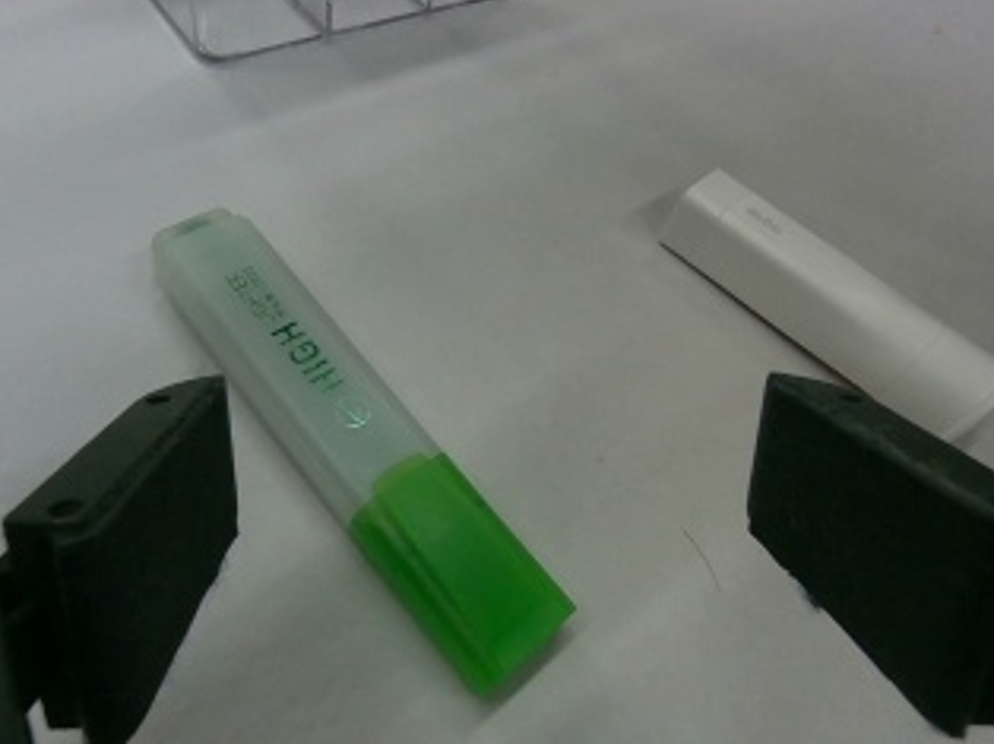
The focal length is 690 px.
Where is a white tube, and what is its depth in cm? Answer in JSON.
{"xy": [834, 302], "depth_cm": 17.1}
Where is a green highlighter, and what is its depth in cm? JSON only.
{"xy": [362, 444], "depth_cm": 13.5}
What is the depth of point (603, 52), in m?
0.255
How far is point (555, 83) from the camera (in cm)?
23.9
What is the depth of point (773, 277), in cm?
17.8
